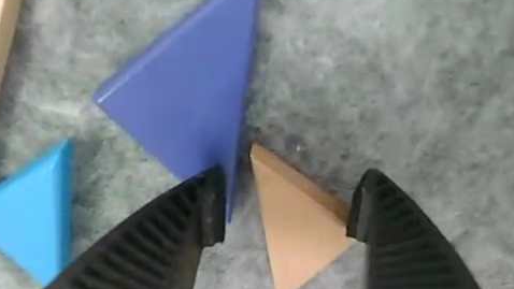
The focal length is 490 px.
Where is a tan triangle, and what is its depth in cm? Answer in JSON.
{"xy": [304, 218], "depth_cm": 12.3}
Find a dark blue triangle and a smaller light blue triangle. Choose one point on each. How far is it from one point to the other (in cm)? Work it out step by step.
Dark blue triangle: pixel (177, 97), depth ~ 11.1 cm
Smaller light blue triangle: pixel (23, 215), depth ~ 12.3 cm
Gap across the image ~ 5.0 cm
Depth gap = 12.3 - 11.1 = 1.2 cm
Distance = sqrt(gap across the image**2 + depth gap**2) = sqrt(5.0**2 + 1.2**2) = 5.1 cm
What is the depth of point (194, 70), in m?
0.109
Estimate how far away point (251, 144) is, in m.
0.121
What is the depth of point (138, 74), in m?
0.109
